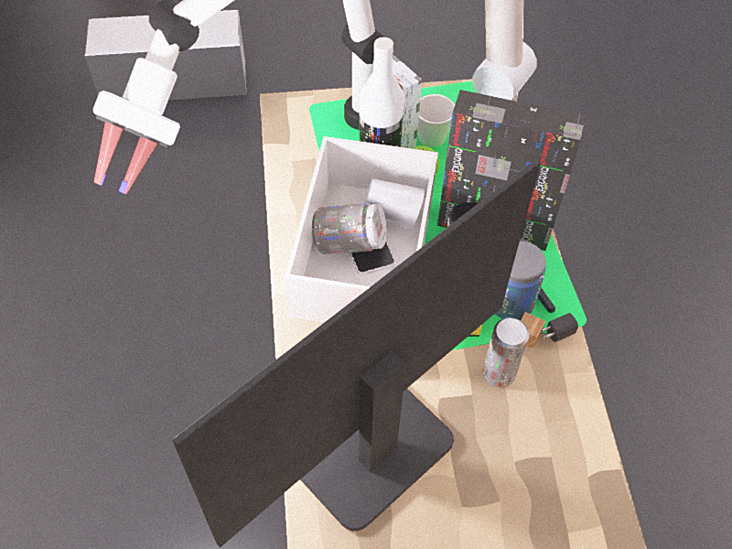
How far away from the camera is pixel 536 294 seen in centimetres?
139.3

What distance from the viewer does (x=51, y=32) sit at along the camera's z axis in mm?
3077

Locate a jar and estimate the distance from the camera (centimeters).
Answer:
(349, 228), 143.3 centimeters

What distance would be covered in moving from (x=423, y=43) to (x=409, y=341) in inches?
84.82

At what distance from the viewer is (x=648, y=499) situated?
2.147 m

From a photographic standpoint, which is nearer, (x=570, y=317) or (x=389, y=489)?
(x=389, y=489)

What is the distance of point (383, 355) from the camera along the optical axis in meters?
1.086

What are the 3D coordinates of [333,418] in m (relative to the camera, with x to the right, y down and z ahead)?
(-0.041, 0.183, 1.103)

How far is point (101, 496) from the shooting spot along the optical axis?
2.132 m

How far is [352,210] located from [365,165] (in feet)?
0.443

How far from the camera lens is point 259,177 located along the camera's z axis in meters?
2.714

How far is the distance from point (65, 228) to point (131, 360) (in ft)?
1.696

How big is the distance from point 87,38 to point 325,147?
1.566m

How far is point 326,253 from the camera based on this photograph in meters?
1.484

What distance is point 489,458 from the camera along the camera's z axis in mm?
1308

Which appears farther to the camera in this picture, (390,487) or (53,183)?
(53,183)

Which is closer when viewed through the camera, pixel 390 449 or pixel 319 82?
pixel 390 449

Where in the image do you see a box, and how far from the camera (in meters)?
(504, 150), 1.351 meters

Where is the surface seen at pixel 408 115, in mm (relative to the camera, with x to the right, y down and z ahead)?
(77, -286, 1562)
